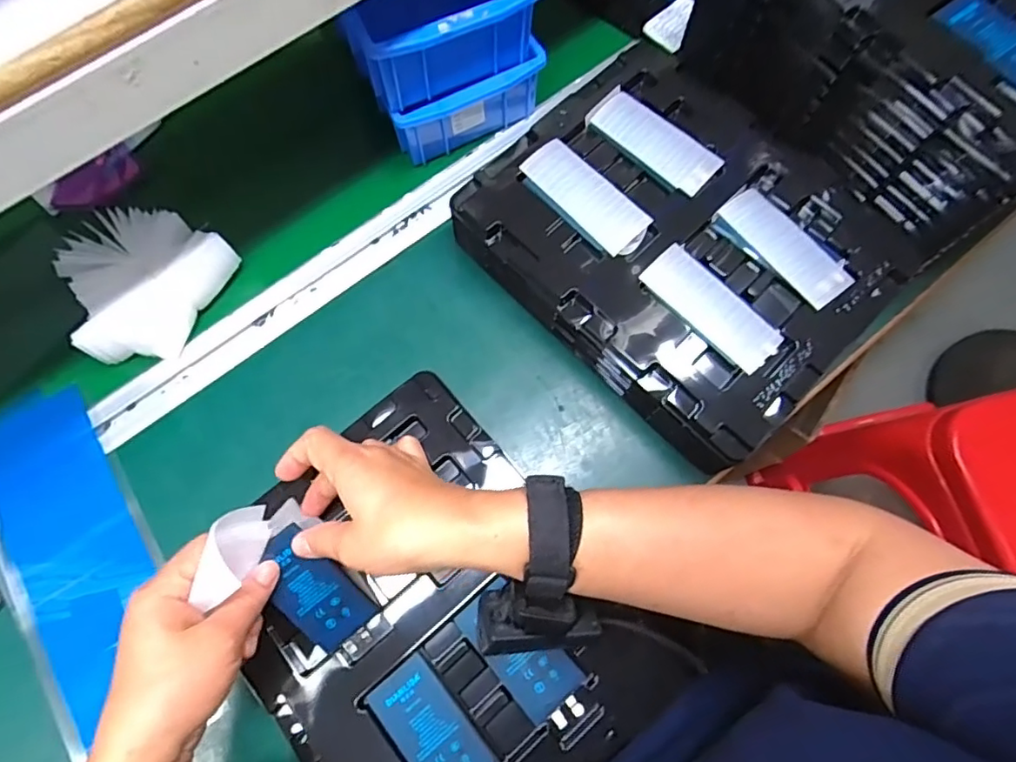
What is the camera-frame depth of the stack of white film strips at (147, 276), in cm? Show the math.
Edges: (53, 263), (241, 263)
Real size across the line of sight ≈ 14.4 cm
Apparent size = 241 - 53 = 188 px
Focal length ≈ 560 px
Distance from the camera = focal length · real size / apparent size = 560 · 14.4 / 188 = 42.9 cm
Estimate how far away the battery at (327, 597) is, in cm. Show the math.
Edges: (268, 541), (359, 629)
Real size across the line of sight ≈ 8.1 cm
Apparent size = √((359 - 268)² + (629 - 541)²) = 127 px
Distance from the camera = focal length · real size / apparent size = 560 · 8.1 / 127 = 35.7 cm
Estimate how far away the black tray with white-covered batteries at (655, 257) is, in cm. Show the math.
Edges: (545, 115), (824, 376)
Real size across the line of sight ≈ 29.2 cm
Apparent size = √((824 - 545)² + (376 - 115)²) = 382 px
Distance from the camera = focal length · real size / apparent size = 560 · 29.2 / 382 = 42.8 cm
